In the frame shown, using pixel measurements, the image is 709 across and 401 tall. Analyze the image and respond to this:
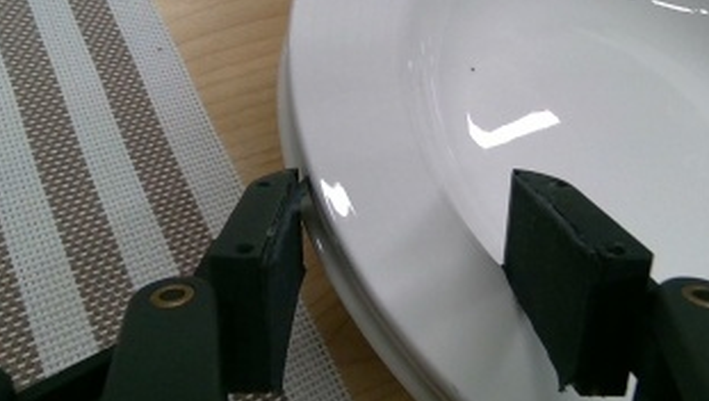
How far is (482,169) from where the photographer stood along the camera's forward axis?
146mm

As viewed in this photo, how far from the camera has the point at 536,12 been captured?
0.176m

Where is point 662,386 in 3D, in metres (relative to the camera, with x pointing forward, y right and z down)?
(0.062, 0.039, 0.023)

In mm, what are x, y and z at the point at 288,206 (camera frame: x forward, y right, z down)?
(85, -11, 1)

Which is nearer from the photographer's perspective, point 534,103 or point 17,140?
point 17,140

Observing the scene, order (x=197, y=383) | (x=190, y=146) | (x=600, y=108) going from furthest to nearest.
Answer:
(x=600, y=108)
(x=190, y=146)
(x=197, y=383)

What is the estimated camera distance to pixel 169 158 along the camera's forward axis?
0.145 metres

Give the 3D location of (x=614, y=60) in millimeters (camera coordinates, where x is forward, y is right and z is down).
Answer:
(179, 96, -52)

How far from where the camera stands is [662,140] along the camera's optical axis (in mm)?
169

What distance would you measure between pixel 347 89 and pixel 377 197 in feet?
0.083

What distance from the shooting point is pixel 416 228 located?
0.301 ft

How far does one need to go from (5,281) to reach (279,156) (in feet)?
0.254

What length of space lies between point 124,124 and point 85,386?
0.331 ft

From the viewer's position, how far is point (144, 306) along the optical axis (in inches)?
2.53

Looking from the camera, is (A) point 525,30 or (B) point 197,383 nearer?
(B) point 197,383

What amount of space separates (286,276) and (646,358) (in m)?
0.053

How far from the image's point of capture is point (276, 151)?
15.7 centimetres

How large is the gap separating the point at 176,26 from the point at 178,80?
25mm

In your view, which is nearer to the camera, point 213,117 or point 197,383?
point 197,383

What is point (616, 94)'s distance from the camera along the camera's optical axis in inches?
6.83

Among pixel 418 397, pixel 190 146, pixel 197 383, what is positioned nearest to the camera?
pixel 197 383

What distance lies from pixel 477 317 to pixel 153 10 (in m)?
0.152

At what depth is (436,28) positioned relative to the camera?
15.4 centimetres
